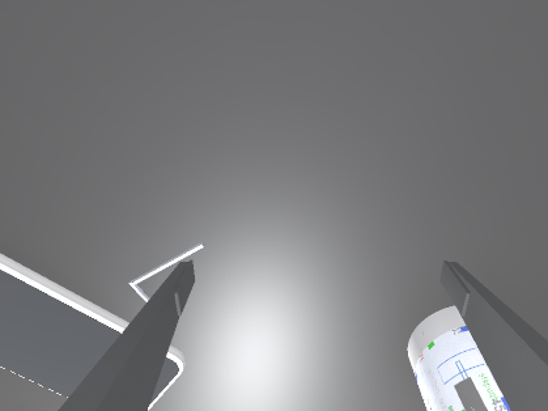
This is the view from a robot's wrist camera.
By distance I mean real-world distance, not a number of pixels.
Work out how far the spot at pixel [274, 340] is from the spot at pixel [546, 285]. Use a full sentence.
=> Measured in 3D, the distance from the spot at pixel [274, 340] to the spot at pixel [546, 285] is 15.2 cm.
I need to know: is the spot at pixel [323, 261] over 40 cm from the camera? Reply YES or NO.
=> NO
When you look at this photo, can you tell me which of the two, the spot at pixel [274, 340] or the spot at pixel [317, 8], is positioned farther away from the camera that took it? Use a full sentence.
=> Of the spot at pixel [274, 340] and the spot at pixel [317, 8], the one farther from the camera is the spot at pixel [274, 340].
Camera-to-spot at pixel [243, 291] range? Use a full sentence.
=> The spot at pixel [243, 291] has a depth from the camera of 19.4 cm.
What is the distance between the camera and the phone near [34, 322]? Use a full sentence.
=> The distance from the camera to the phone near [34, 322] is 20.1 cm.
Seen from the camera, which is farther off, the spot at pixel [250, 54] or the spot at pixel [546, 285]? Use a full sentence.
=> In this photo, of the spot at pixel [250, 54] and the spot at pixel [546, 285], the more distant one is the spot at pixel [546, 285].
